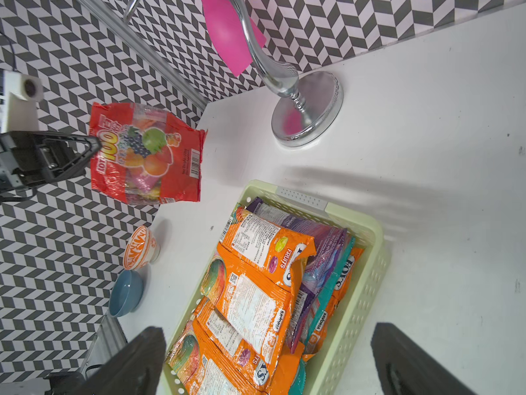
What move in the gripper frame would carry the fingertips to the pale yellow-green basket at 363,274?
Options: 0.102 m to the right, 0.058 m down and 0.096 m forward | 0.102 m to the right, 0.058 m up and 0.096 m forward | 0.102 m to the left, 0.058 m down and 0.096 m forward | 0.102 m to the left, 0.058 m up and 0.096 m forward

0.102 m to the right, 0.058 m down and 0.096 m forward

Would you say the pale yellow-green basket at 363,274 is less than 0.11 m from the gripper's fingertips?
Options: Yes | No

No

